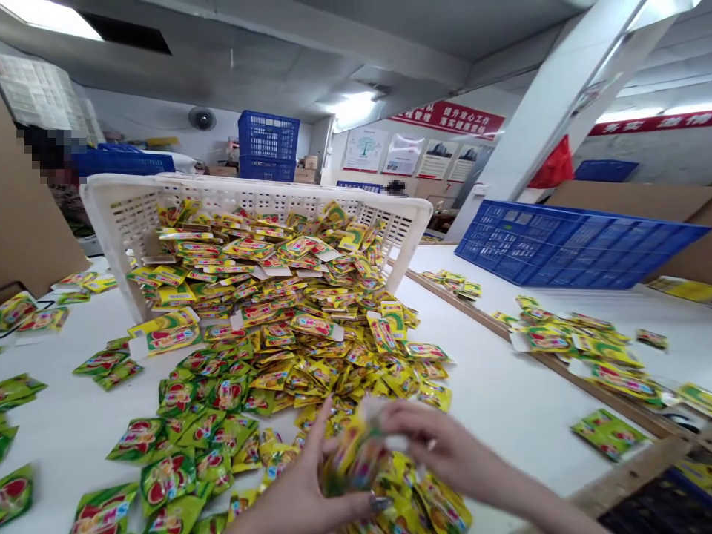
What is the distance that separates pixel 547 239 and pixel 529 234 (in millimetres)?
89

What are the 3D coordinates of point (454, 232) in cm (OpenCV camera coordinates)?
(84.1, -40.8, 225.5)

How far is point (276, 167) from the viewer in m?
2.302

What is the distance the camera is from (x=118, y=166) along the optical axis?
1.601m

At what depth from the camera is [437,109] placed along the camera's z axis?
461.3 centimetres

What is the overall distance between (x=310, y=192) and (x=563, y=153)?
195.5 centimetres

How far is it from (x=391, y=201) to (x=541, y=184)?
191.5 cm

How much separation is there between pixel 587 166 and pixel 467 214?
5.029m

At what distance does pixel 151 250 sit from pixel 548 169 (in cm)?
225.9

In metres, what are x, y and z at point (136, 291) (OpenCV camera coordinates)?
(-0.445, 0.067, 0.397)

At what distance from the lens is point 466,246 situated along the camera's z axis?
5.030ft

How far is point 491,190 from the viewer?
2.048 meters

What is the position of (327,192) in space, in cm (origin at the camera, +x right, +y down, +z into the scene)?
(-5.3, -17.6, 41.2)

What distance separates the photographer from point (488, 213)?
1.392m

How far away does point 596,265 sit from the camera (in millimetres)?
1307

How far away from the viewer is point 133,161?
62.84 inches

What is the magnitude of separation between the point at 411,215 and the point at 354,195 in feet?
0.641

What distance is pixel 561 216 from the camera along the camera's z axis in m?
1.081
